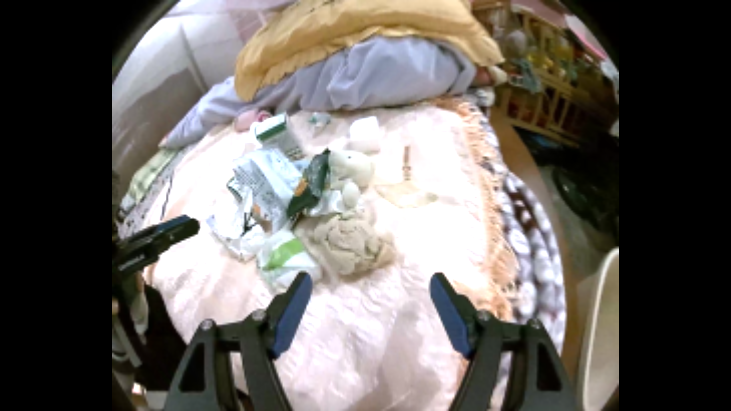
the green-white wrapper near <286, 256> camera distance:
6.9 inches
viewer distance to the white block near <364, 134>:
9.8 inches
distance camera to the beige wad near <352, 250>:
5.8 inches
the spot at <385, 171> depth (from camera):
9.5 inches
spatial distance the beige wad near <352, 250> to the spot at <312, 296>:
2.5 inches
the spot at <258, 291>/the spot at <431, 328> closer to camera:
The spot at <431, 328>
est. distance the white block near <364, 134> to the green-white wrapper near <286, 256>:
7.3 inches
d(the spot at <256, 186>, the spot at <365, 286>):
7.1 inches
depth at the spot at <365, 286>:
6.2 inches
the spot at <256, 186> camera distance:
8.5 inches
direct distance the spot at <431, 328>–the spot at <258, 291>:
6.8 inches
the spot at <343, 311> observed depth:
5.8 inches
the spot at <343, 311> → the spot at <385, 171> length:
6.7 inches
